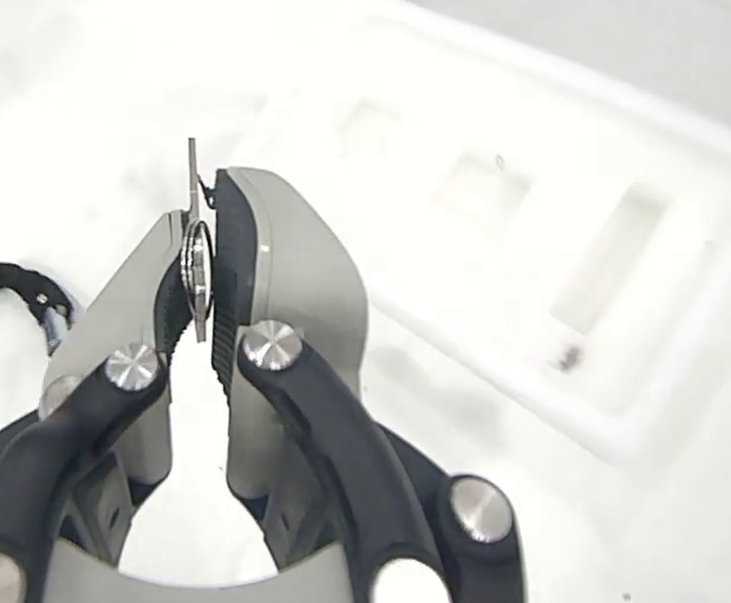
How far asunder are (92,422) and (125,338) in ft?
0.060

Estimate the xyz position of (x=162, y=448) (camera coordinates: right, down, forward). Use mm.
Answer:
(-32, 24, 88)

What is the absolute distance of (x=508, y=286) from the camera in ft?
1.245

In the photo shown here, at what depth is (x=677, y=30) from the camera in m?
1.067

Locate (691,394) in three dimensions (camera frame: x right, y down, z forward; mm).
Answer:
(189, 53, 388)

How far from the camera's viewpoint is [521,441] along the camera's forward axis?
0.389m

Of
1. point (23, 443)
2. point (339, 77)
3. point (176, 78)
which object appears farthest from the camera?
point (176, 78)

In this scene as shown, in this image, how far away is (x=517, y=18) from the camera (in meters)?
1.095

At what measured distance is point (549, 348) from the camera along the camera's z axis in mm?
368

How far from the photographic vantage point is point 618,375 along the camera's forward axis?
14.13 inches

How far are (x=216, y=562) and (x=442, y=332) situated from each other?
210 millimetres

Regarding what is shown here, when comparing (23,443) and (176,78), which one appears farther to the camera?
(176,78)

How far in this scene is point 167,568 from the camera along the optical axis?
384mm

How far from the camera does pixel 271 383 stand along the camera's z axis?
0.083 m

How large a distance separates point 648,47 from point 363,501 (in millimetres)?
1209

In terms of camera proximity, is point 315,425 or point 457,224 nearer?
point 315,425

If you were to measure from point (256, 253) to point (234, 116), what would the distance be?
398 mm

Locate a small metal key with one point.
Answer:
(194, 201)
